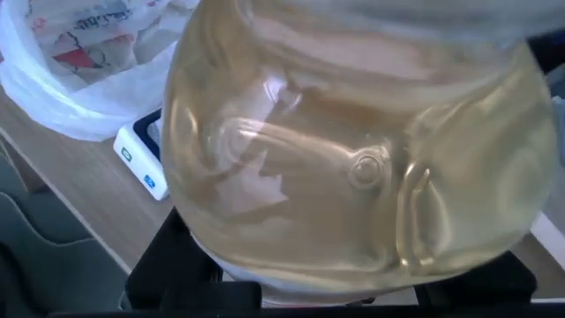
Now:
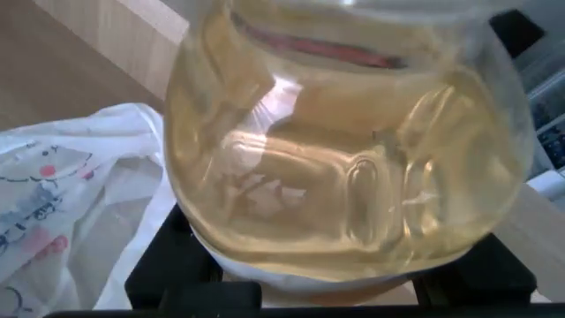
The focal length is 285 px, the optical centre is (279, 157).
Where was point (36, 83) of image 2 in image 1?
out of view
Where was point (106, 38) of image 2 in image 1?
out of view
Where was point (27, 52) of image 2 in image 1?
out of view
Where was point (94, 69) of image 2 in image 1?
out of view
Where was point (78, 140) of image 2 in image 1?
out of view
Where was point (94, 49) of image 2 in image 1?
out of view
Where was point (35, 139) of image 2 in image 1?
out of view
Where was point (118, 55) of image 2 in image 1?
out of view
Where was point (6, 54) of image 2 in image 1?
out of view
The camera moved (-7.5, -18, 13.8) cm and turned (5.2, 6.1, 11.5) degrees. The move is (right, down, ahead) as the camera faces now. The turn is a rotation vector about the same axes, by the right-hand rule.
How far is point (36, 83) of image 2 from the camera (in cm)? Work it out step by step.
Same point in image 1: out of view, so can't triangulate
Depth ≈ 39.7 cm
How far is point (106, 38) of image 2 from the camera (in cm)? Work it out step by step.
Same point in image 1: out of view, so can't triangulate
Depth ≈ 46.6 cm
